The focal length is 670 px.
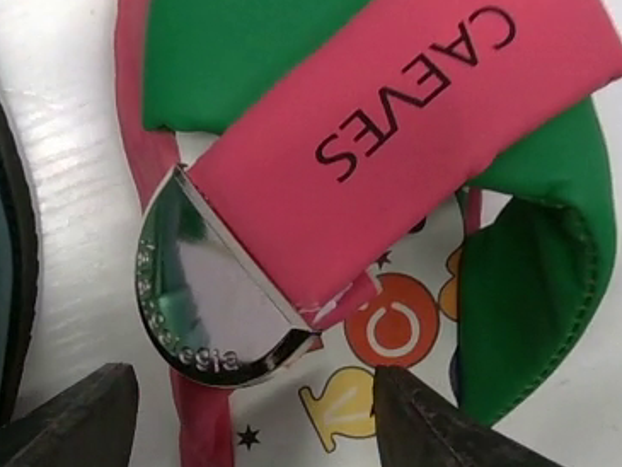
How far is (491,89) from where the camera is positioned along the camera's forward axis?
0.430ft

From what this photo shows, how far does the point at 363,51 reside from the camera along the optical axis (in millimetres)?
131

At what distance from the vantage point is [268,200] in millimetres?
131

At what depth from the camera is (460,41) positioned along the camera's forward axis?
0.431 feet

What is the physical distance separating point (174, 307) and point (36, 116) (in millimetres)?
92

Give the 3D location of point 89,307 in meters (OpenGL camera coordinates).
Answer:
(-0.067, -0.022, -0.196)

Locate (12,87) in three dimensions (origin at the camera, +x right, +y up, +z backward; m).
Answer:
(-0.085, 0.041, -0.191)

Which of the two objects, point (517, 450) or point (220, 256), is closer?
point (517, 450)

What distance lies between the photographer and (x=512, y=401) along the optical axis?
16.6cm

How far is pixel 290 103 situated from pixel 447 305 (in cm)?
7.8

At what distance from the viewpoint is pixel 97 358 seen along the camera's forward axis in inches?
7.76

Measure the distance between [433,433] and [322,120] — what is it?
0.202ft

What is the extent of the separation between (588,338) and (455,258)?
8.2 centimetres

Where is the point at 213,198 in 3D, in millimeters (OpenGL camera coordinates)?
(-19, 7, -132)

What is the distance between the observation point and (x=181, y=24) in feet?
0.491

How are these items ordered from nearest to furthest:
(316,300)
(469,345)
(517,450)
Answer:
(517,450) → (316,300) → (469,345)

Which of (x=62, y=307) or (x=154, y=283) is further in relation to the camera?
(x=62, y=307)

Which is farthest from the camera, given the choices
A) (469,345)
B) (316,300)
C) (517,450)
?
(469,345)

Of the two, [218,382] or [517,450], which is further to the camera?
[218,382]

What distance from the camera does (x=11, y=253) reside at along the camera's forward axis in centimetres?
17.8

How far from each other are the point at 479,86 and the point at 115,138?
0.365ft

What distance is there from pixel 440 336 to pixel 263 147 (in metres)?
0.080

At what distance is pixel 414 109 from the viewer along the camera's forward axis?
130mm
